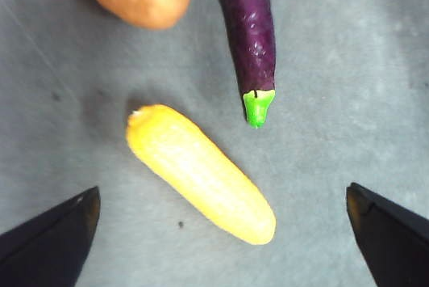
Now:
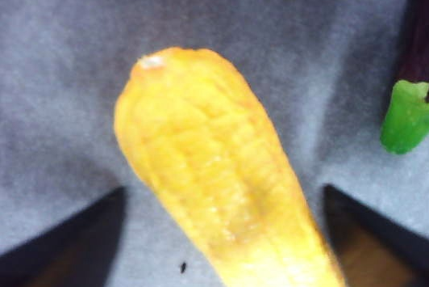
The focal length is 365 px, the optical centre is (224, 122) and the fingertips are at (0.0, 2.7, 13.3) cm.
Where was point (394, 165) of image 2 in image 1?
[264, 136]
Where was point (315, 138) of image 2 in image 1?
[221, 134]
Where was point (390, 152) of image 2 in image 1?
[258, 130]
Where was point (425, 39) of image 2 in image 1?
[244, 74]
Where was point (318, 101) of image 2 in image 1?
[214, 116]
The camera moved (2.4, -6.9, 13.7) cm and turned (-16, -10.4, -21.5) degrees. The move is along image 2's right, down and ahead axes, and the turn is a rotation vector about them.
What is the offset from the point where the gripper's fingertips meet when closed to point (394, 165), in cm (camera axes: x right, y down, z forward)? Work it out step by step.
Same point in image 1: (264, 136)
Lens distortion: small
Without the rotation = (264, 136) rotated by (16, 10.4, 21.5) degrees = (345, 61)
Disparity in y = 61 − 165 = -104 px
Pixels from centre = 61 − 122 = -61 px
Depth = (focal length × move down − pixels from centre × move ahead) / disparity = (365 × (-6.9) − (-61) × 13.7) / (-104) = (-2518.5 − (-835.7)) / (-104) = -1682.8 / (-104) = 16.2 cm
Right of the camera = (x − centre x) × depth / focal length = (394 − 224) × 16.2 / 365 = 7.5 cm
Down from the camera = (y − centre y) × depth / focal length = (165 − 122) × 16.2 / 365 = 1.9 cm
Offset = (right, down, depth) − fingertips = (7.5, 1.9, 16.2) − (0.0, 2.7, 13.3) = (7.5, -0.8, 2.9) cm
Between the fingers? no
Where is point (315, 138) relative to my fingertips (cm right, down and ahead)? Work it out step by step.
Same point in image 1: (221, 134)
Lens distortion: small
Without the rotation = (221, 134) rotated by (16, 10.4, 21.5) degrees = (303, 43)
Disparity in y = 43 − 138 = -95 px
Pixels from centre = 43 − 122 = -79 px
Depth = (focal length × move down − pixels from centre × move ahead) / disparity = (365 × (-6.9) − (-79) × 13.7) / (-95) = (-2518.5 − (-1082.3)) / (-95) = -1436.2 / (-95) = 15.1 cm
Right of the camera = (x − centre x) × depth / focal length = (315 − 224) × 15.1 / 365 = 3.8 cm
Down from the camera = (y − centre y) × depth / focal length = (138 − 122) × 15.1 / 365 = 0.7 cm
Offset = (right, down, depth) − fingertips = (3.8, 0.7, 15.1) − (0.0, 2.7, 13.3) = (3.8, -2.0, 1.8) cm
Between the fingers? no
